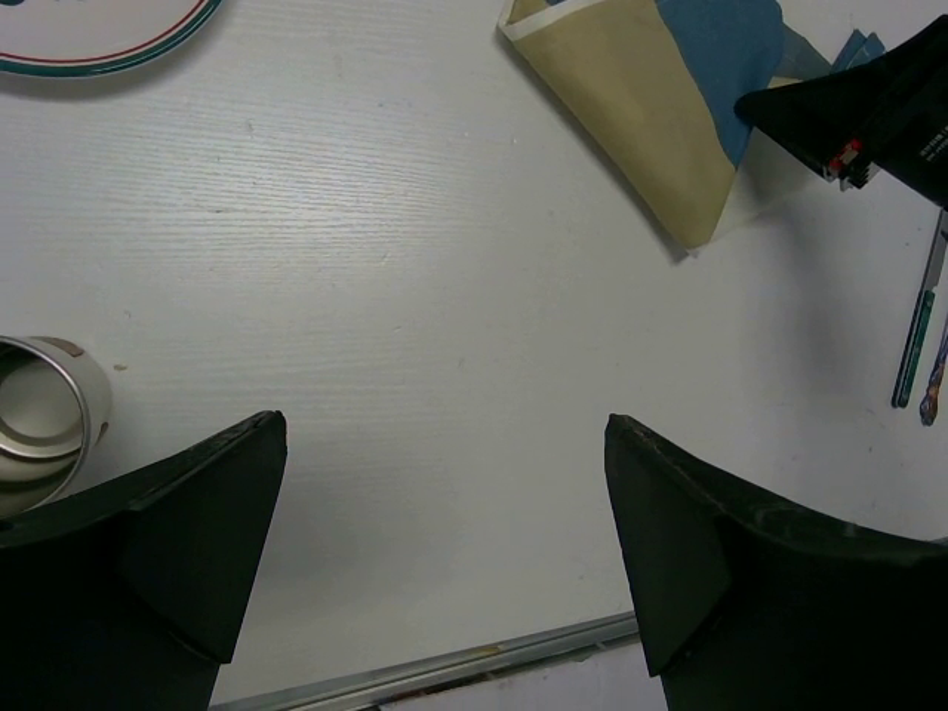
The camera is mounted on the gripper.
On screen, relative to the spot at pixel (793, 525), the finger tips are higher.
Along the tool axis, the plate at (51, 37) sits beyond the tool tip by 23 centimetres.
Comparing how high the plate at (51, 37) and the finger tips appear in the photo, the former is higher.
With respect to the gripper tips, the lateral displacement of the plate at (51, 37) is 21 centimetres left.
